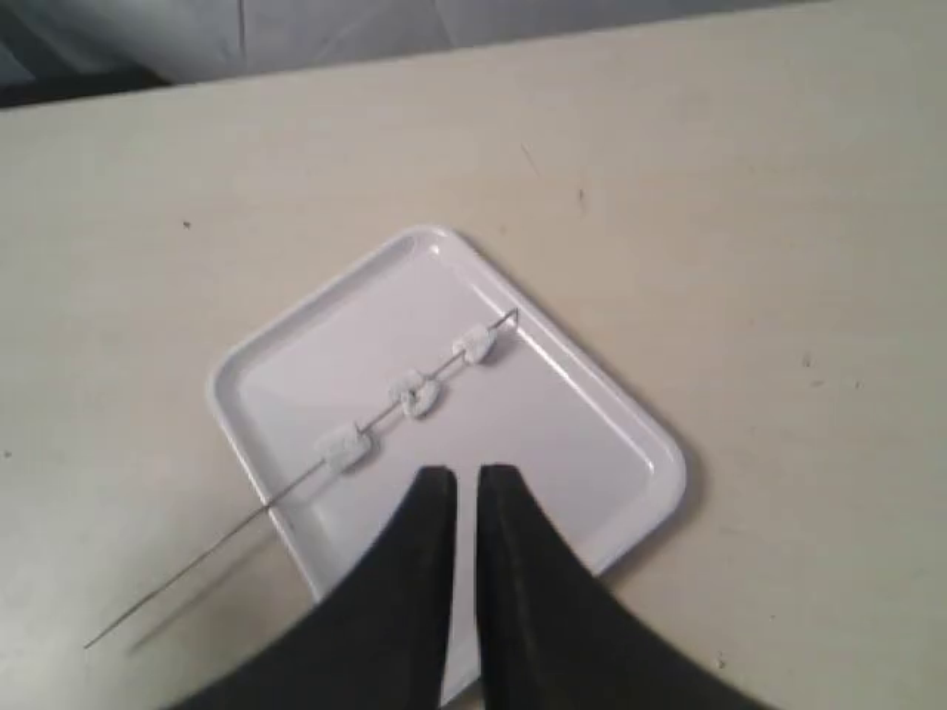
[request] Tell me the sideways offset of the metal skewer relative to the end effector. Use inches.
[reply] left by 4.0 inches
[request] From the wrist camera, does the tray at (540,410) show up left or right of the gripper?
[reply] right
[request] Would a 5.4 inches advance of the TCP along its approach vector fall short of the metal skewer? Yes or no?
[reply] yes
